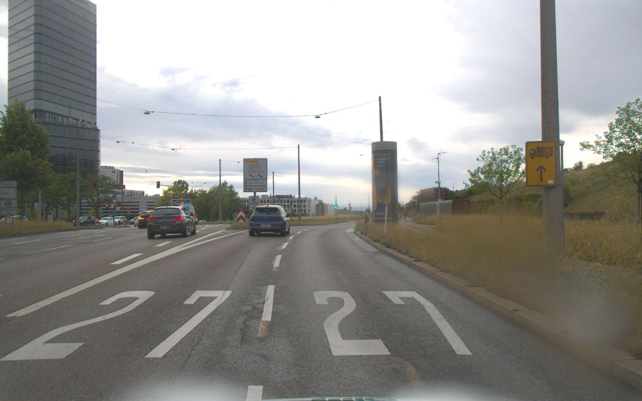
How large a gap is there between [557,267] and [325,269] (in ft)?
18.0

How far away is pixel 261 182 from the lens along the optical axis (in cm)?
4774

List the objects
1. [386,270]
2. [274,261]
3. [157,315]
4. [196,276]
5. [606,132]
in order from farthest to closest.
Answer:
[606,132] → [274,261] → [386,270] → [196,276] → [157,315]

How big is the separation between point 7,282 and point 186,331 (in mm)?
6609

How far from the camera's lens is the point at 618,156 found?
1993 centimetres

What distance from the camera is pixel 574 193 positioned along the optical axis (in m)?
53.2

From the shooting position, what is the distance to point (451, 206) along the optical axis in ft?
258

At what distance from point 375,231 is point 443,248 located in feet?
39.4

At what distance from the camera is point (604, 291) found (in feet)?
24.1

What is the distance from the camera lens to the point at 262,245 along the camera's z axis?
829 inches

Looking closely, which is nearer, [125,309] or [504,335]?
[504,335]

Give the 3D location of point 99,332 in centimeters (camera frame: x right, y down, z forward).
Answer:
(-270, 154, 644)

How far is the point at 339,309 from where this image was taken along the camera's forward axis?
314 inches

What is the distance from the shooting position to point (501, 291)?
340 inches

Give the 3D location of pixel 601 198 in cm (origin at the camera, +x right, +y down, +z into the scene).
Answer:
(2304, 12, 4526)

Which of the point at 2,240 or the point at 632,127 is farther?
the point at 2,240

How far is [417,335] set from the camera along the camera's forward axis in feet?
21.1

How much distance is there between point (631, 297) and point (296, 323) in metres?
4.37

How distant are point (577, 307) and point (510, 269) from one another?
1.96 metres

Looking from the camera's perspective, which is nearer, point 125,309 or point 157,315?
point 157,315

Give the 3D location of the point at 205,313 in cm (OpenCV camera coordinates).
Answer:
(-168, 155, 750)

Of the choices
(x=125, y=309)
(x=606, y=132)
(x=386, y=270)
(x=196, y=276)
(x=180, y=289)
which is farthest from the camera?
(x=606, y=132)

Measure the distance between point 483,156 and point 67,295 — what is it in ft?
95.2
